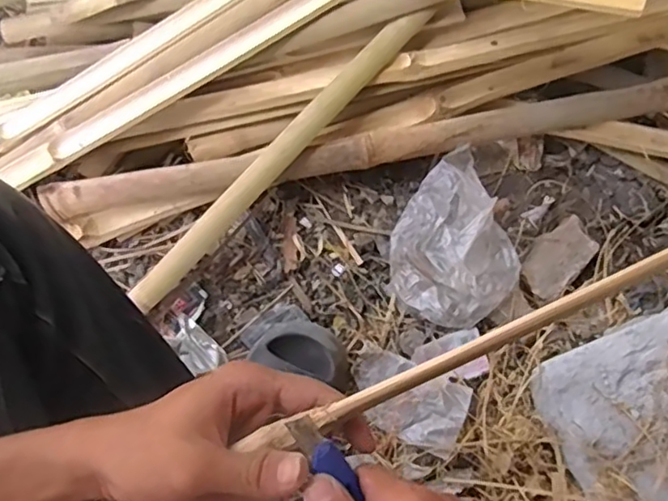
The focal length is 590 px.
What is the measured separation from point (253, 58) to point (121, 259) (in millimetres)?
311

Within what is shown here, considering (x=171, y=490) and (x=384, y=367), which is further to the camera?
(x=384, y=367)

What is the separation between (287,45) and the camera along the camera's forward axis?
2.450 feet

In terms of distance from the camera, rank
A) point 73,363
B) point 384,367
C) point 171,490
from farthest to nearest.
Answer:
point 384,367
point 73,363
point 171,490

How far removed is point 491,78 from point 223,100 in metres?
0.34

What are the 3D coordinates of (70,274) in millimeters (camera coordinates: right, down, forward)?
(-207, 20, 475)

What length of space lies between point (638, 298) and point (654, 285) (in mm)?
28

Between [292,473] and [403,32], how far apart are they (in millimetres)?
584

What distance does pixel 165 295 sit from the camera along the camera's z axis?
2.418ft

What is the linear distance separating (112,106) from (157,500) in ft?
1.89

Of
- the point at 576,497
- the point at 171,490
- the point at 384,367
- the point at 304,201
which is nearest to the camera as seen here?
the point at 171,490

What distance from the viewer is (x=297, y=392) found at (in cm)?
33.0

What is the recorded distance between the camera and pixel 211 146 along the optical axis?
2.547 feet

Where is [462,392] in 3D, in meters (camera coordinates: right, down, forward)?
(0.151, 0.167, 0.678)

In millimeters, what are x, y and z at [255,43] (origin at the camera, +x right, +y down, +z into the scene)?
(-96, -256, 743)

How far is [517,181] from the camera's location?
79.7 centimetres

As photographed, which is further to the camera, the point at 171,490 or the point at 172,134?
the point at 172,134

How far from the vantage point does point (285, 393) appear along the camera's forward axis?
330 millimetres

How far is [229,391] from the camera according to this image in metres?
0.32

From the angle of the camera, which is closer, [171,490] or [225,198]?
[171,490]

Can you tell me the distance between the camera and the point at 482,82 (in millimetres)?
757

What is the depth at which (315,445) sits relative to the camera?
29.8 centimetres

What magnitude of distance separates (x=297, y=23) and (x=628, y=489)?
2.154 ft
